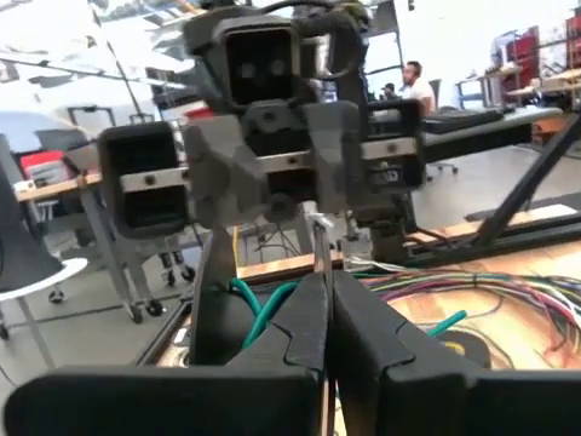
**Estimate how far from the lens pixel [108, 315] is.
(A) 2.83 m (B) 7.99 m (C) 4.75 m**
A

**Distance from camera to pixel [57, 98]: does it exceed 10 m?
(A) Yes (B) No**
B

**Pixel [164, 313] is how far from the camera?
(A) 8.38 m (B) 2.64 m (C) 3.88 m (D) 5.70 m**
B

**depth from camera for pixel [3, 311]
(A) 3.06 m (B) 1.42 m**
A

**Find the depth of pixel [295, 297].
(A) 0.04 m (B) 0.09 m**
B

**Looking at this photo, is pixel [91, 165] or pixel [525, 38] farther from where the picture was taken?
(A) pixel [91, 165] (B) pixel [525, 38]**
B

